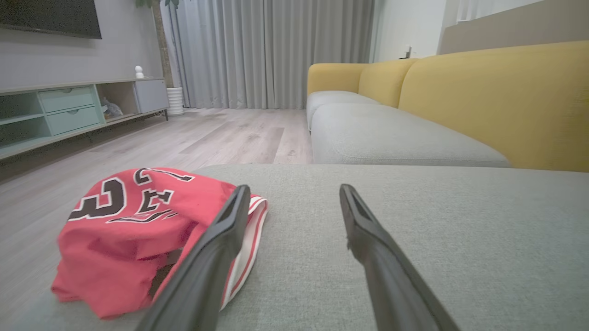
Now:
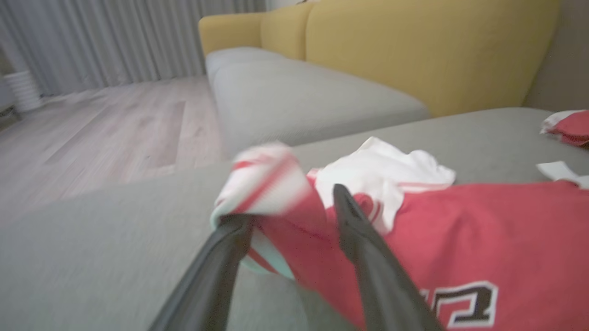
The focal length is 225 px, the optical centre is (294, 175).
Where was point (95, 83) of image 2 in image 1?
[220, 104]
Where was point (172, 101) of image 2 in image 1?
[274, 126]
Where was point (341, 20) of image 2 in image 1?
[437, 77]
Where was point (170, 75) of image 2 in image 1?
[276, 106]
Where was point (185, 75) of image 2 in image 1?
[287, 108]
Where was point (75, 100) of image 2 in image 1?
[205, 114]
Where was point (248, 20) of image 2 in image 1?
[351, 69]
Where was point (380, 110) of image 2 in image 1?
[458, 155]
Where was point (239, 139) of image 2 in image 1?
[332, 156]
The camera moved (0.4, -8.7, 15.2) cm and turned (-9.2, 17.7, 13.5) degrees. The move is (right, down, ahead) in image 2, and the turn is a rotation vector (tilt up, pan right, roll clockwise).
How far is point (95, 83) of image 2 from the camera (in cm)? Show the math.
Match in image 1: (220, 104)
Lens distortion: too large to triangulate
Depth by eye ~ 272.7 cm
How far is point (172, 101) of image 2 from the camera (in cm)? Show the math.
Match in image 1: (274, 126)
Lens distortion: small
Without the rotation = (274, 126) rotated by (9.2, -17.7, -13.5) degrees = (179, 96)
Parallax in x = 179 - 172 = 7 px, too small to triangulate
Depth by eye ~ 202.6 cm
